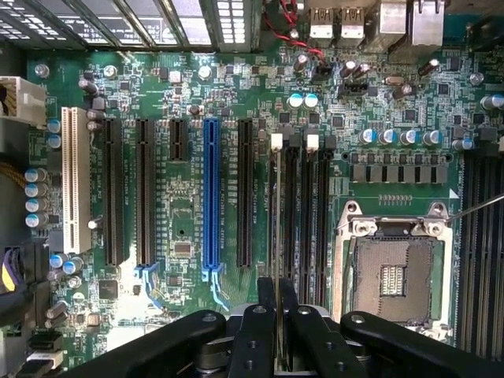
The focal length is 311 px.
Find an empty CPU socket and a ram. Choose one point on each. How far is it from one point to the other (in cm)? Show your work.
Empty CPU socket: pixel (391, 280), depth ~ 19.8 cm
Ram: pixel (276, 220), depth ~ 18.8 cm
Difference in the image plane ~ 8.5 cm
Depth difference = 19.8 - 18.8 = 1.0 cm
Straight-line distance = sqrt(difference in the image plane**2 + depth difference**2) = sqrt(8.5**2 + 1.0**2) = 8.6 cm
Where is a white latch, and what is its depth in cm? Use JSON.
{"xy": [276, 142], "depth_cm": 17.6}
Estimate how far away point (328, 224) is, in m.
0.196
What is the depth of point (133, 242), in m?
0.196
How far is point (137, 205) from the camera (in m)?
0.191
